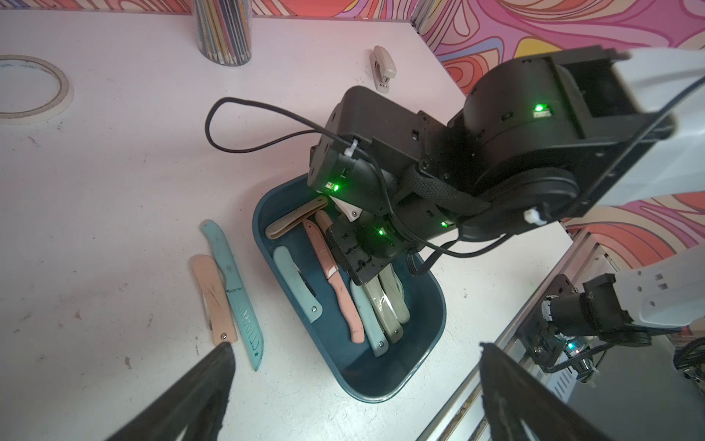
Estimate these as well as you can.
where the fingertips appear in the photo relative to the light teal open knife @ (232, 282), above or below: Below
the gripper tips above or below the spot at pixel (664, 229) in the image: Below
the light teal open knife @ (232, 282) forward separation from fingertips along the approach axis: 154 mm
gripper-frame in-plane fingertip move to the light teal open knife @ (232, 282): Left: 135 mm; down: 99 mm
